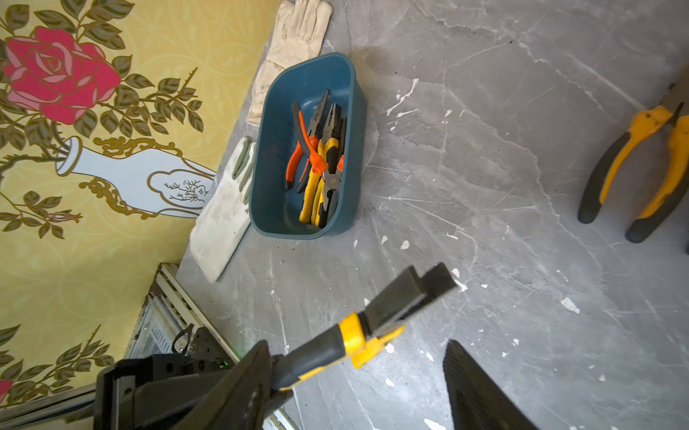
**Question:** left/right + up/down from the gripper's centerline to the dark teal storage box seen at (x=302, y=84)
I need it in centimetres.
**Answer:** left: 8.1 cm, up: 9.1 cm

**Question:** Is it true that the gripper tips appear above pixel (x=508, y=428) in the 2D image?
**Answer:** yes

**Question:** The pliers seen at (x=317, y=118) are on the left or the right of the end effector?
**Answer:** left

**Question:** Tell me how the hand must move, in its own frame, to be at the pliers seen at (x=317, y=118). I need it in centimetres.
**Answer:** left: 5.7 cm, up: 4.6 cm, forward: 34.4 cm

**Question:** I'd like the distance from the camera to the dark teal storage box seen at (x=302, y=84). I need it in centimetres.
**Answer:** 38.6 cm

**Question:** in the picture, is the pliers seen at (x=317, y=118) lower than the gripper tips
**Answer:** no

